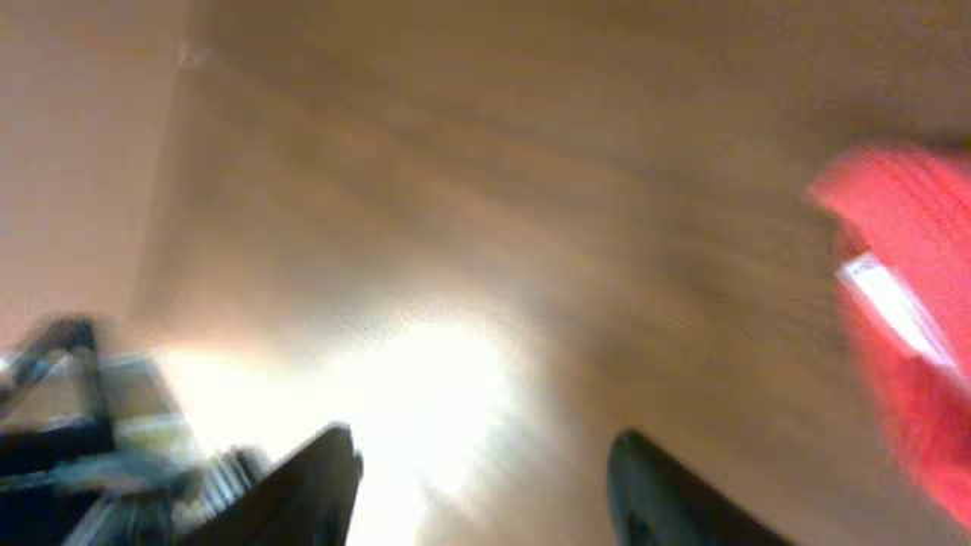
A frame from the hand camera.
The gap between the jaw tips and the cloth at x=895, y=190 is about 6.4 inches.
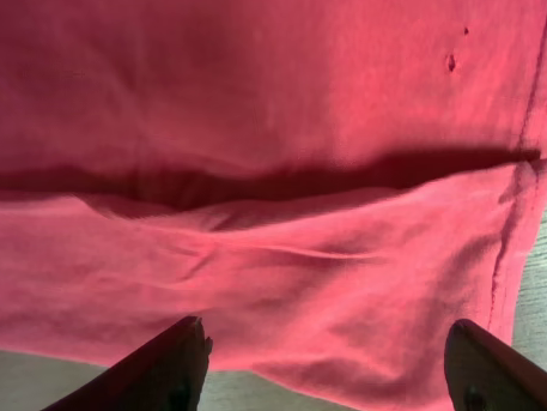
The gap between the jaw tips and the cloth at x=250, y=152 is about 3.5 inches.
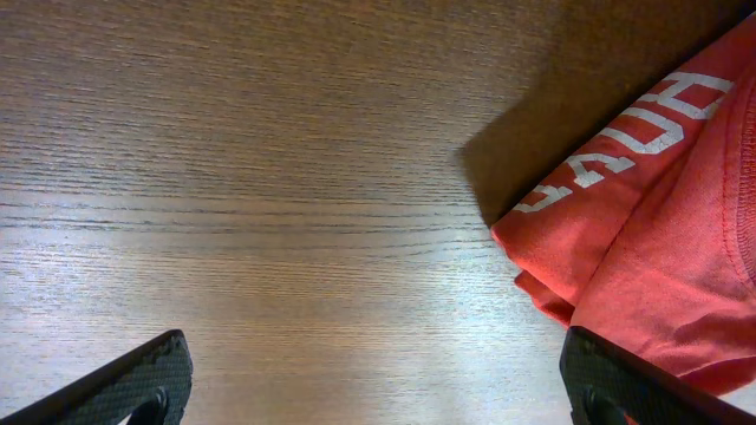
The gap between the jaw tips and the T-shirt at x=626, y=236 is about 4.7 inches.
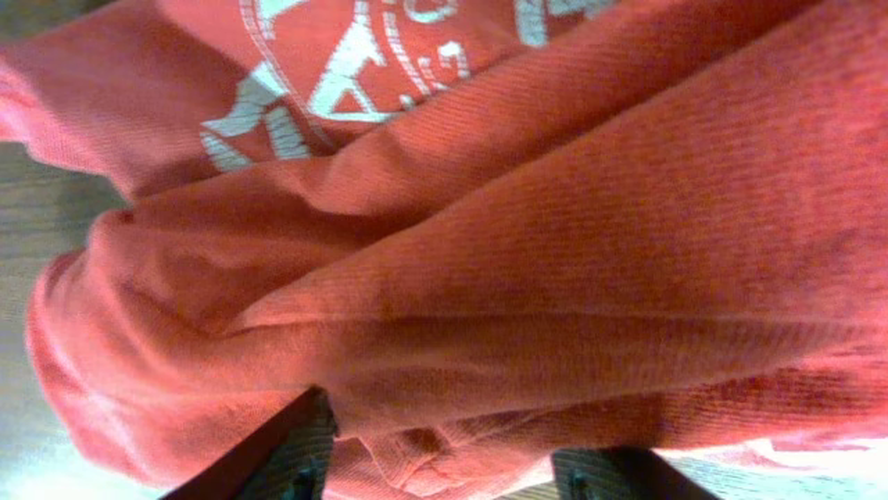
The gap between the jaw tips and the cloth at x=552, y=254 is about 1.9 inches.
